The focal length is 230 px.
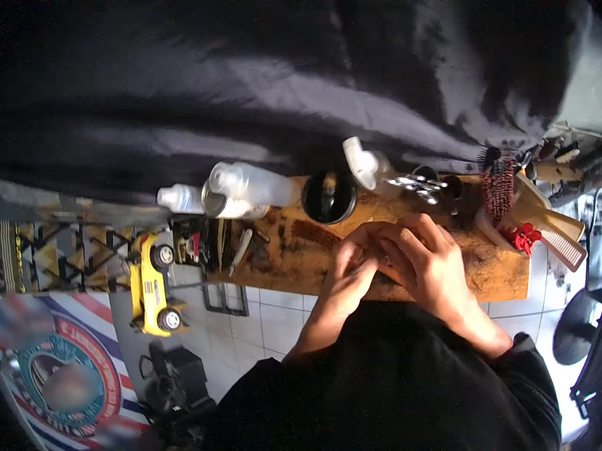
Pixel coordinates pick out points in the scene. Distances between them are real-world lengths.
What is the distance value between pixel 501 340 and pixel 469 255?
154mm

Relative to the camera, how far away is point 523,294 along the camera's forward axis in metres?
0.246

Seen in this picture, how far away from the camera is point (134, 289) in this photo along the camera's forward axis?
1.214 meters

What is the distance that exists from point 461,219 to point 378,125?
227 millimetres

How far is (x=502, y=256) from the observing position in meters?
0.273

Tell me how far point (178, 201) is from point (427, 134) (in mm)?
492

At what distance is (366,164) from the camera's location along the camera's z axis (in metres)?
0.240

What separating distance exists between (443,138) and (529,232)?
0.167m

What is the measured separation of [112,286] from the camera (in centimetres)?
180.8

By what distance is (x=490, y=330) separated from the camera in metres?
0.205

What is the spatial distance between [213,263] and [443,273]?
567mm

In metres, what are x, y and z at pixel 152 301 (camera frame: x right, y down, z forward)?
(-0.958, 0.473, 1.189)

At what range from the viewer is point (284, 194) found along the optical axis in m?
0.479

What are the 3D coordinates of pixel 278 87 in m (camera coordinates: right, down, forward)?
(-0.022, -0.122, 0.178)

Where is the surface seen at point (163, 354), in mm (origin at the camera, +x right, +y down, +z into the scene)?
(-1760, 1586, 2186)

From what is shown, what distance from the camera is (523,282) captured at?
0.247 m

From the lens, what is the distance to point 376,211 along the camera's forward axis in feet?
1.299
